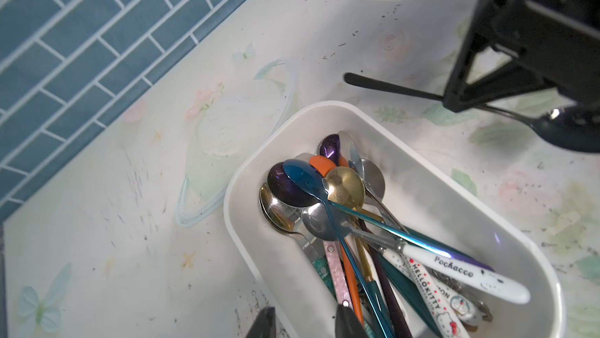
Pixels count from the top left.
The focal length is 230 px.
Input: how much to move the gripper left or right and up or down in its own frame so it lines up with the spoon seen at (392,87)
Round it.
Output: Move 11 centimetres right and 5 centimetres up.
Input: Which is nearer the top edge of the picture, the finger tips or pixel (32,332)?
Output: The finger tips are nearer the top of the picture than pixel (32,332).
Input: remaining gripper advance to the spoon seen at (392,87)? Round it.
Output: 25 centimetres.
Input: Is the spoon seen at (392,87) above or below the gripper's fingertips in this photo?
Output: In the photo, the spoon seen at (392,87) is above the gripper's fingertips.
